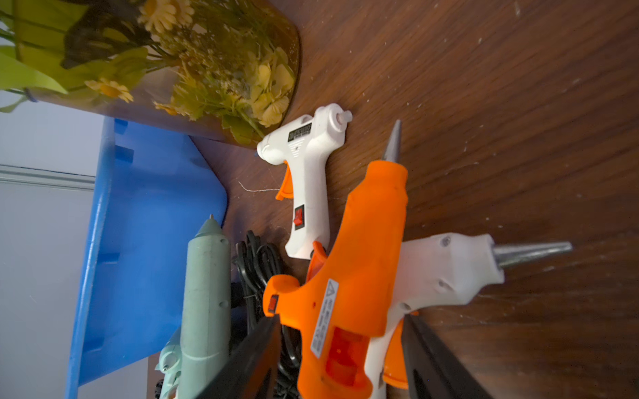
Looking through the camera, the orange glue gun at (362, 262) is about 9.3 centimeters away.
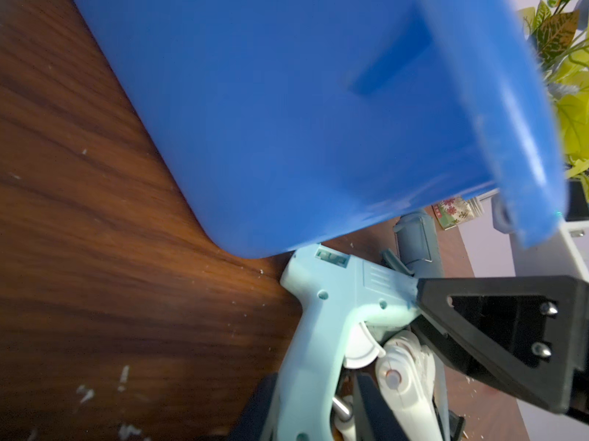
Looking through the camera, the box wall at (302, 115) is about 6.9 centimeters away.
